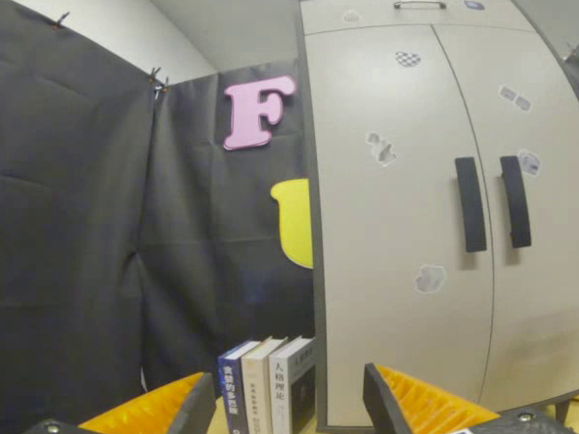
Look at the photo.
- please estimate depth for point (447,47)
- Point (447,47) sits about 18.1in away.
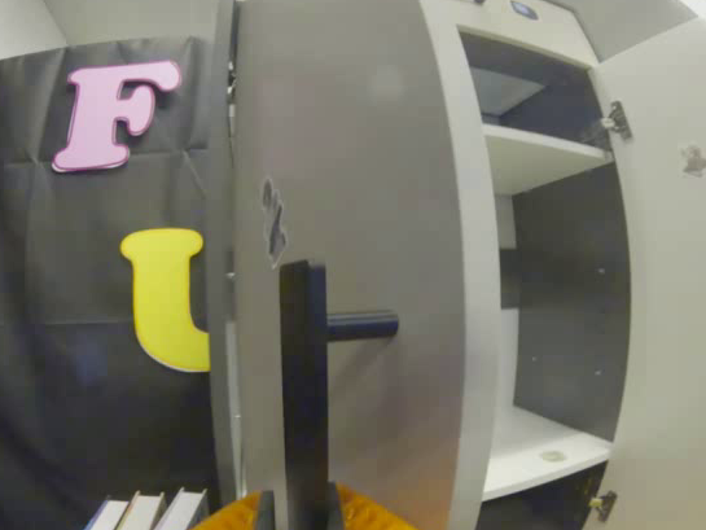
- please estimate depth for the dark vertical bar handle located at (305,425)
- The dark vertical bar handle located at (305,425) sits about 4.7in away.
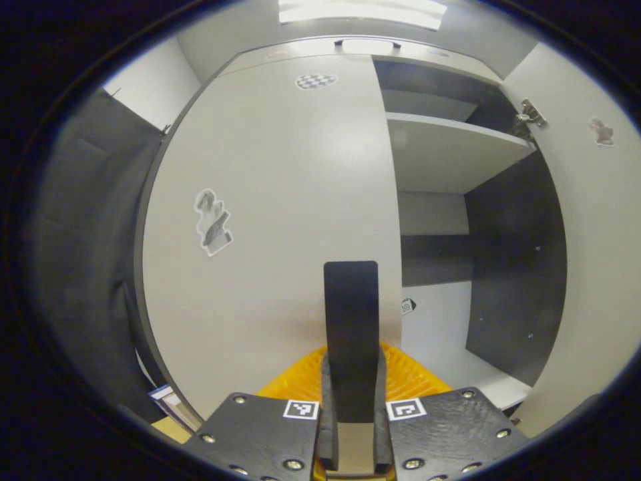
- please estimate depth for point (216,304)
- Point (216,304) sits about 6.2in away.
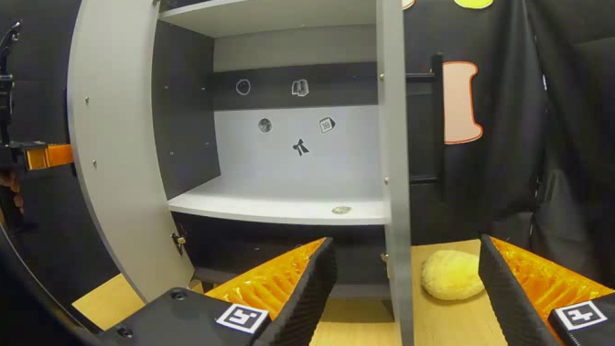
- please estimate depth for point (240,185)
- Point (240,185) sits about 29.3in away.
